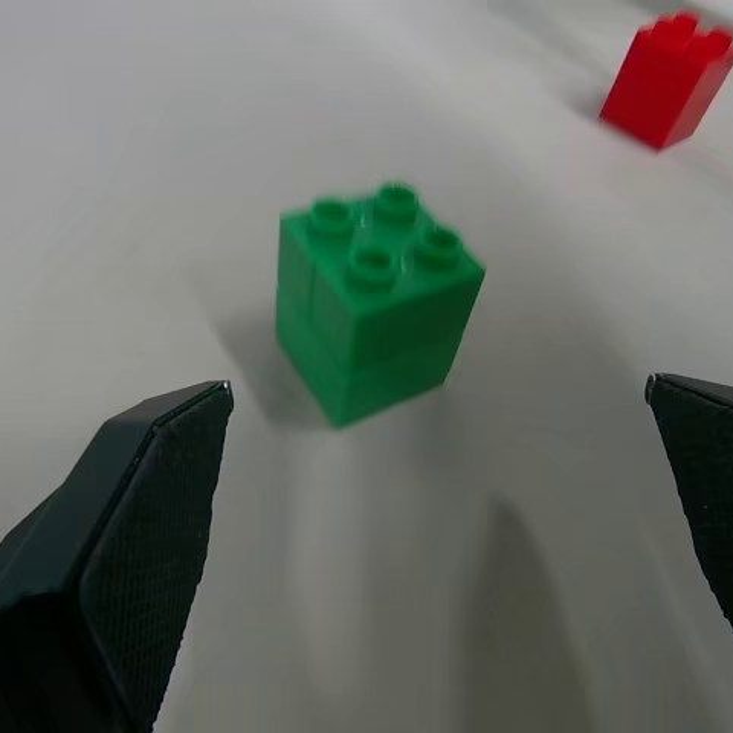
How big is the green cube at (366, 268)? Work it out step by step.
Actual span ≈ 4.6 cm
Edges: (337, 198), (418, 393)
Apparent span = √((418 − 337)² + (393 − 198)²) = 211 px
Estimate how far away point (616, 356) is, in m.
0.156
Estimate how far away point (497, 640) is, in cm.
10.6
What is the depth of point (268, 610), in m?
0.103
